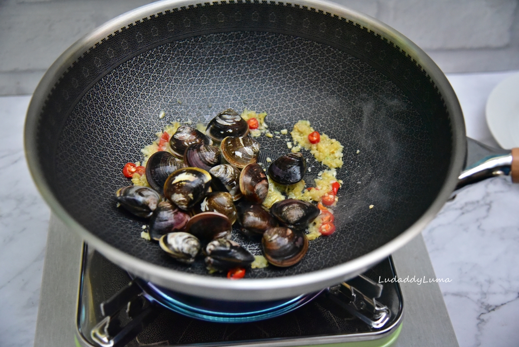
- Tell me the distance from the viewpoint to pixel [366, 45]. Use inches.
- Approx. 19.2 inches.
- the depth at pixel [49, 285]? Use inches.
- Approx. 17.9 inches.
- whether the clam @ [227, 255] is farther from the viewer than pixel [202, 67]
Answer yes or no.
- No.
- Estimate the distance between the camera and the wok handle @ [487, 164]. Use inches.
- Approx. 15.3 inches.
